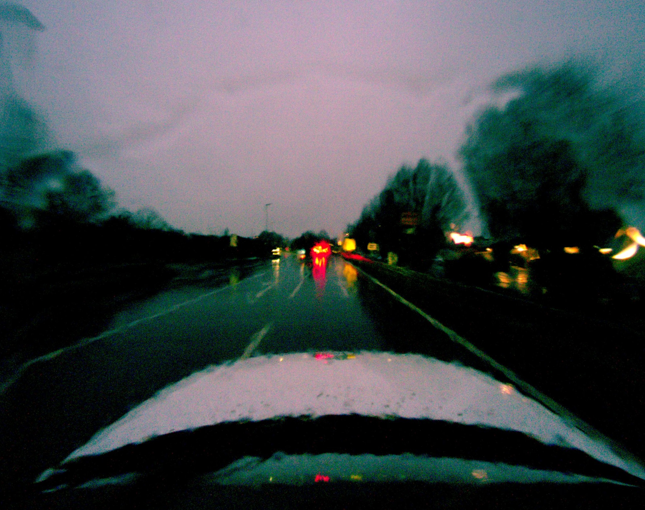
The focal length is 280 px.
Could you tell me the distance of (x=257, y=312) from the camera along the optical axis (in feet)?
22.1

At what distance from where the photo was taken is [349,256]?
46.5 meters

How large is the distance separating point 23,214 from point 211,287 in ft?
78.7

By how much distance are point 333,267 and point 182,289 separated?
2799 cm

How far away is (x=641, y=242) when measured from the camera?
1308 inches

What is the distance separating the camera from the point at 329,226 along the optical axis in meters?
46.4

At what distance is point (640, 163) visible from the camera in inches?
250

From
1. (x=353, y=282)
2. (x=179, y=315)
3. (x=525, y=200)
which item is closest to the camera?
(x=179, y=315)

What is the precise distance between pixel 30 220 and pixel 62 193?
1.42 metres

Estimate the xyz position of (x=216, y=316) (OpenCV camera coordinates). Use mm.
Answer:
(-2394, 1370, 6398)

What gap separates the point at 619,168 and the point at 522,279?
3663mm

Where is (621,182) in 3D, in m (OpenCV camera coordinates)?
(7.06, -1.70, 6.26)

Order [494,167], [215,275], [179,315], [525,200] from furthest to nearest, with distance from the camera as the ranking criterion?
[215,275], [525,200], [494,167], [179,315]

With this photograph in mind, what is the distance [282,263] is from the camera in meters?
33.5

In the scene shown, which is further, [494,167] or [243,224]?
[243,224]

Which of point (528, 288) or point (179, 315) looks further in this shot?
point (528, 288)

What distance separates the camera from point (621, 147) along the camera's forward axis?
6.13m

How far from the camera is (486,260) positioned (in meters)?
20.3

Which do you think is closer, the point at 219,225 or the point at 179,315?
the point at 179,315

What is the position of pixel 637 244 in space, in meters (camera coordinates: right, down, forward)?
(39.81, -1.29, 33.68)

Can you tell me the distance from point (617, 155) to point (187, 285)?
3544cm

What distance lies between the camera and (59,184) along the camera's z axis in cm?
1202

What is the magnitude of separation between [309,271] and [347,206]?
16829mm
